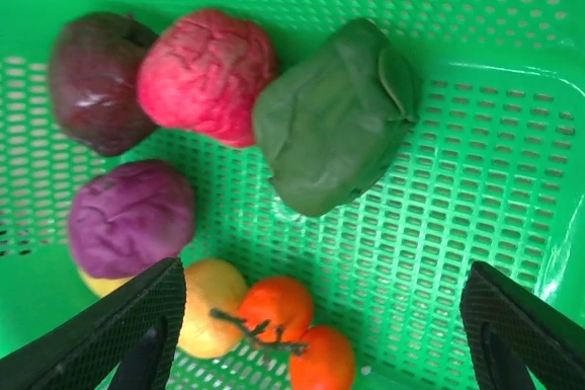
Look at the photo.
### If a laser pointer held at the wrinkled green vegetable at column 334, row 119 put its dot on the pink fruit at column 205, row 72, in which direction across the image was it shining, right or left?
left

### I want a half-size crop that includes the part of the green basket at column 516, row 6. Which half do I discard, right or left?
left

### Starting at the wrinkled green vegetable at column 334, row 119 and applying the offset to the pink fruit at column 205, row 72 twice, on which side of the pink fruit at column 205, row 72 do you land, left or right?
left

